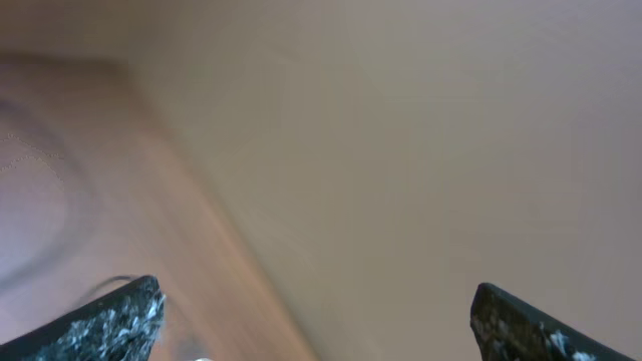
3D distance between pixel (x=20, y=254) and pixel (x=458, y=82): 47.7 centimeters.
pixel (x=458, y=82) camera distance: 32.7 centimeters.
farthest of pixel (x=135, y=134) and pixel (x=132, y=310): Pixel (x=135, y=134).
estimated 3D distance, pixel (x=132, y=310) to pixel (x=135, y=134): 48.3 centimeters.
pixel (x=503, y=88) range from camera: 31.3 centimeters.
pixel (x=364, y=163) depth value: 39.6 centimeters.
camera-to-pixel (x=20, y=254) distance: 32.7 centimeters.
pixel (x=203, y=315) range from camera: 43.3 centimeters.
